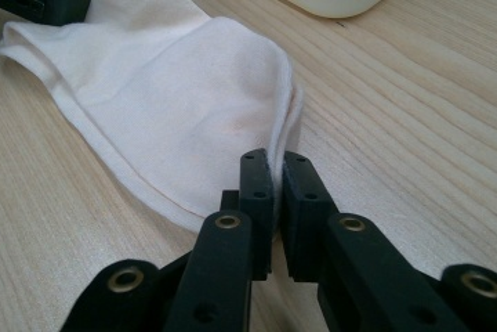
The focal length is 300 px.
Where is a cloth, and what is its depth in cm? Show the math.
Position in the image: (167, 82)
Edge pixels: (96, 149), (231, 21)
Size in the image = √((231 − 96)² + (149 − 21)²) = 186 px
Physical size ≈ 8.0 cm
Depth = focal length × physical size ÷ size in the image = 300 × 8.0 ÷ 186 = 12.9 cm
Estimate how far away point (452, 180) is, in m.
0.11
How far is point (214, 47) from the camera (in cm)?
13.3
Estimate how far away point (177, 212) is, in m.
0.10
